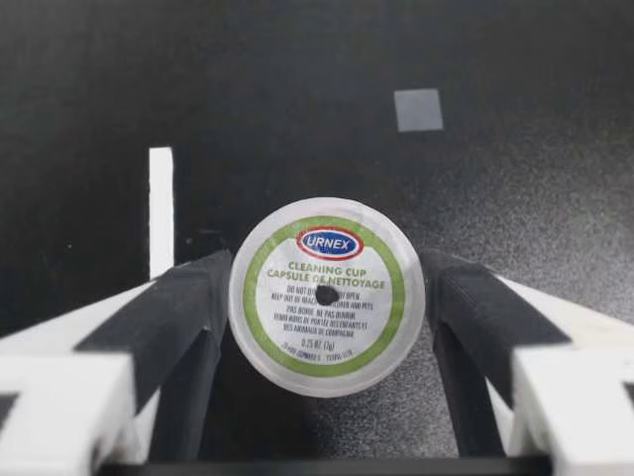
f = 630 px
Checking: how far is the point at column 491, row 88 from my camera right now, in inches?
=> 10.8 in
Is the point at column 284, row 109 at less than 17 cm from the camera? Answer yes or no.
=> No
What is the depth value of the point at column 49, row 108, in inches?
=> 10.3 in
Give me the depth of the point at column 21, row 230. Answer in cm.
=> 24.8 cm
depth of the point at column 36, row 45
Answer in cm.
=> 27.0 cm
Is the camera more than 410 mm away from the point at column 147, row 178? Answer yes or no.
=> No
